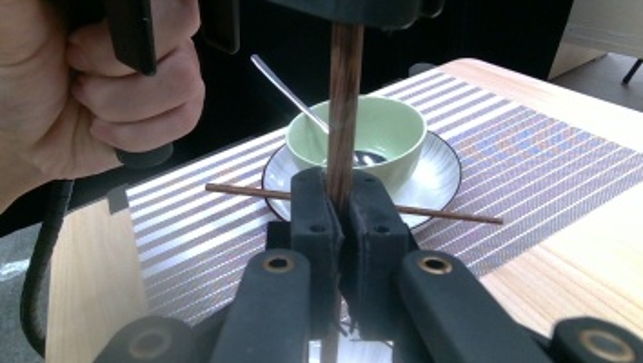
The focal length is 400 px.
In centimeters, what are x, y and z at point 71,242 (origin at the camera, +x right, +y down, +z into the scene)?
(-25.6, 6.3, 38.8)

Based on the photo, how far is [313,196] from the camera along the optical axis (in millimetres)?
93

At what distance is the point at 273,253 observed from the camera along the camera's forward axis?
0.074 metres

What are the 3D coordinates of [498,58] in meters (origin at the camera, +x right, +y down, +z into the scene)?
(0.646, -0.450, 1.477)

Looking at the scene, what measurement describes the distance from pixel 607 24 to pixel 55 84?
1792 millimetres

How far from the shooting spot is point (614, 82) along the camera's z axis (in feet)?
5.753

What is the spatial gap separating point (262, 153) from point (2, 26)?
0.365 meters

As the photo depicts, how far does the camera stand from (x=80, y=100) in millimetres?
139

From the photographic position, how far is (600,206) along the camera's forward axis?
33.8 centimetres

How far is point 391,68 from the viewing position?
172.4 centimetres

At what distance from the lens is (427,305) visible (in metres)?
0.063

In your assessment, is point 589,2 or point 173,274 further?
point 589,2

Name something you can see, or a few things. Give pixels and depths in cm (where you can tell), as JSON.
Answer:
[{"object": "saucer", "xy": [435, 173], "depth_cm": 37.6}, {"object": "spoon", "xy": [295, 97]}]

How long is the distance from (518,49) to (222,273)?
4.612 feet

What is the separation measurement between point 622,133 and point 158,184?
495 mm

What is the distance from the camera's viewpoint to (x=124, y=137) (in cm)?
14.6

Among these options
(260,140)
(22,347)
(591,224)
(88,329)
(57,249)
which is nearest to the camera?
(88,329)

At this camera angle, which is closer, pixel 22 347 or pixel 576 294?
pixel 576 294
